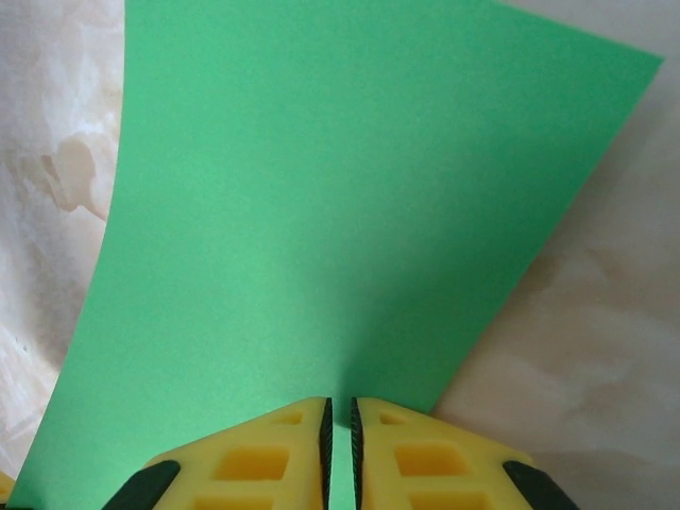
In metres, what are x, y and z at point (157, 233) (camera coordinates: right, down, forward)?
(-0.050, -0.007, 0.115)

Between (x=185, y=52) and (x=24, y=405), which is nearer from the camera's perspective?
(x=185, y=52)

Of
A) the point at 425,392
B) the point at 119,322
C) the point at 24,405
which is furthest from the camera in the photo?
the point at 24,405

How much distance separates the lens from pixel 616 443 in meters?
0.07

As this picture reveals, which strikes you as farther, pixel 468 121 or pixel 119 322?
pixel 119 322

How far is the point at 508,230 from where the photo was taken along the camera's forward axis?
2.65 inches

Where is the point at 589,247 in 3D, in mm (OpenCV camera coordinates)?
(37, -2, 62)

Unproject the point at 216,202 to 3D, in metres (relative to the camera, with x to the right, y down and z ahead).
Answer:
(-0.030, -0.014, 0.101)

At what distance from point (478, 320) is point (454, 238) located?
1.5cm

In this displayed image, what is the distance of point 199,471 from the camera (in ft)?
0.20

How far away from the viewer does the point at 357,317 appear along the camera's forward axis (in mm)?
87

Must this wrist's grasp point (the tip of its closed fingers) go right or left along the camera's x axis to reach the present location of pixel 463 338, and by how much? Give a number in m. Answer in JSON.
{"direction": "right", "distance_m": 0.022}

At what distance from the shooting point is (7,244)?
7.86 inches

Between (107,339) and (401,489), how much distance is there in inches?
4.65

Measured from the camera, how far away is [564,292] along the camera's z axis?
65 mm

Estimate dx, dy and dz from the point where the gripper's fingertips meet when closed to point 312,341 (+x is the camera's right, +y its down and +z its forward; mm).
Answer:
(-7, -17, 1)

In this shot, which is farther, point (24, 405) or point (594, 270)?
point (24, 405)

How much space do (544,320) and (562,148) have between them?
0.03 metres

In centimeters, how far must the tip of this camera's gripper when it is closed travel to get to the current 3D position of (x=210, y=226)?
5.5

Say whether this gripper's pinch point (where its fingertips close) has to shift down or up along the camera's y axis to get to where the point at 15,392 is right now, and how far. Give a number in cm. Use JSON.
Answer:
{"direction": "down", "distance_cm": 4.5}

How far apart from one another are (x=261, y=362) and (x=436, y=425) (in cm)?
4.7

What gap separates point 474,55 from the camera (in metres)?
0.06

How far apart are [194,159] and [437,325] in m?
0.07

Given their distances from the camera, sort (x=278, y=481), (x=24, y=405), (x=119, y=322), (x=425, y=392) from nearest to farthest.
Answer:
(x=278, y=481) < (x=425, y=392) < (x=119, y=322) < (x=24, y=405)

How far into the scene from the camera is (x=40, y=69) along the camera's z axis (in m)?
0.14

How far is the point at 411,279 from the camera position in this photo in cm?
7.8

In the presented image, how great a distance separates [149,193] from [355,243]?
0.211ft
